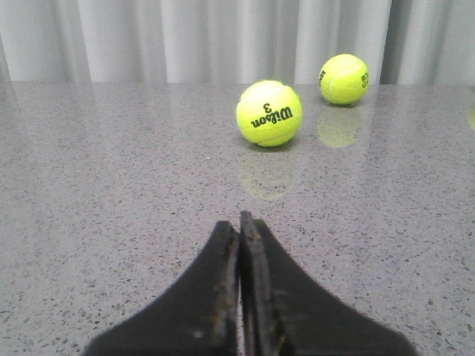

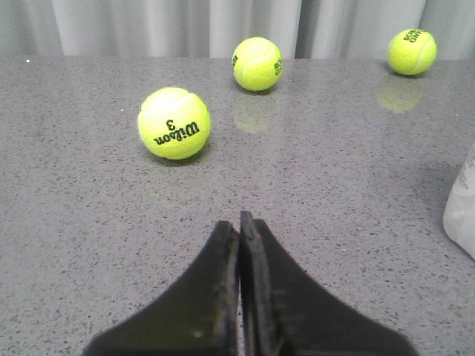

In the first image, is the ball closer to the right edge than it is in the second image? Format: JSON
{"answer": "yes"}
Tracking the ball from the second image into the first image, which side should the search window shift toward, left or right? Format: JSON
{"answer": "right"}
